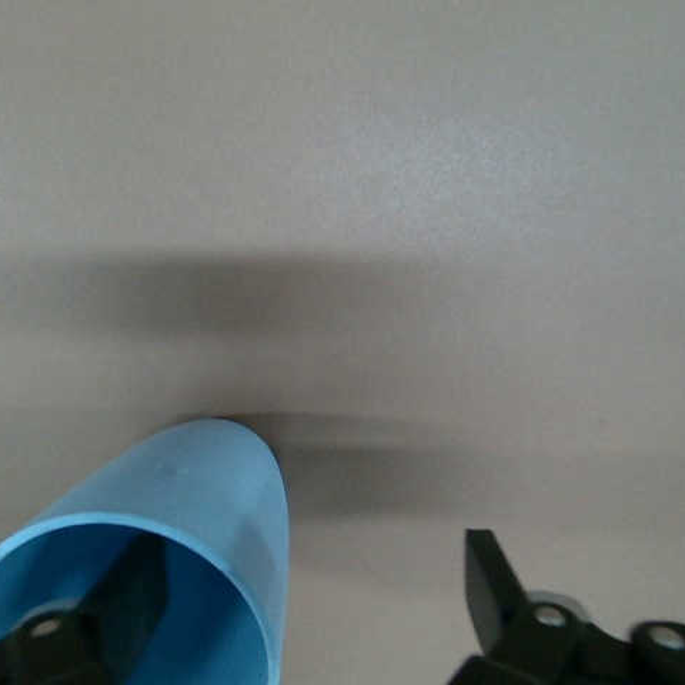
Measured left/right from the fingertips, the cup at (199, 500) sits 3cm left.
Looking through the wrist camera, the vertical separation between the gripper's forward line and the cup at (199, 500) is 2cm up.
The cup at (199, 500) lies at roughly 15cm from the camera.
